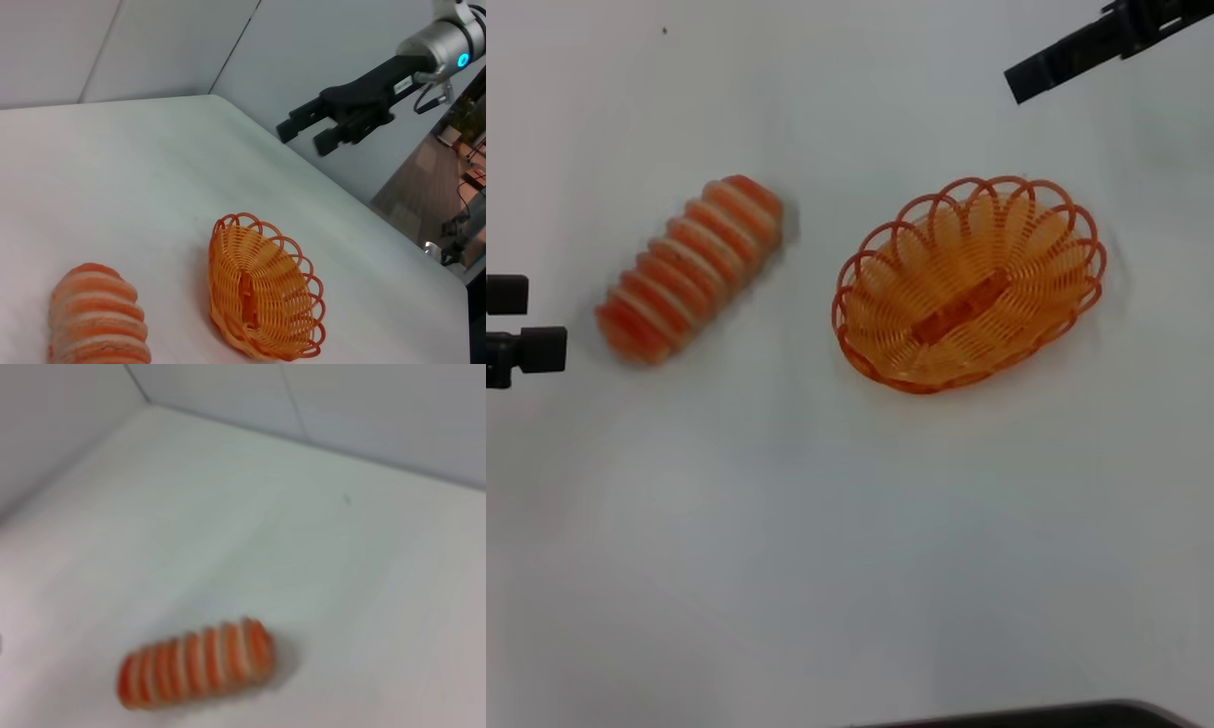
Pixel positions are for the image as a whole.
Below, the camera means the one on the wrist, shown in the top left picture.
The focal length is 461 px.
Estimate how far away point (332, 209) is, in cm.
80.7
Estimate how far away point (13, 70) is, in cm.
50.0
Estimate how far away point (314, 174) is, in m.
0.904
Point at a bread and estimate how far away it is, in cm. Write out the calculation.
Pixel: (95, 319)
Edge pixels: (49, 313), (144, 313)
Span in the image = 144 - 49 = 95 px
True span ≈ 6.5 cm
Distance from the camera = focal length × true span / span in the image = 461 × 6.5 / 95 = 31.5 cm
